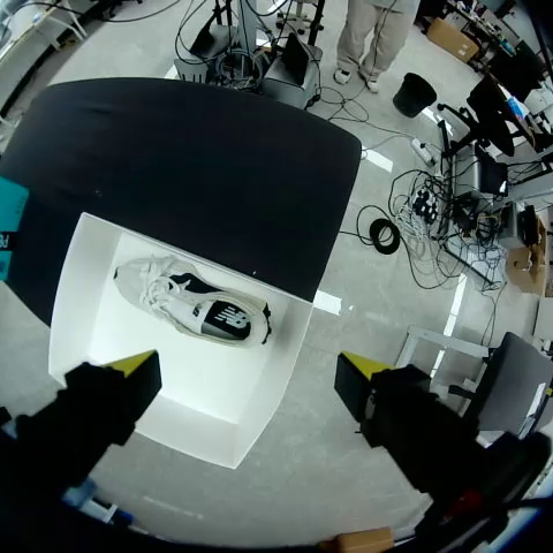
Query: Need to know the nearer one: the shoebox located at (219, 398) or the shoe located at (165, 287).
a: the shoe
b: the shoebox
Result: a
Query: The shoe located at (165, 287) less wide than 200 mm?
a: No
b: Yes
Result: b
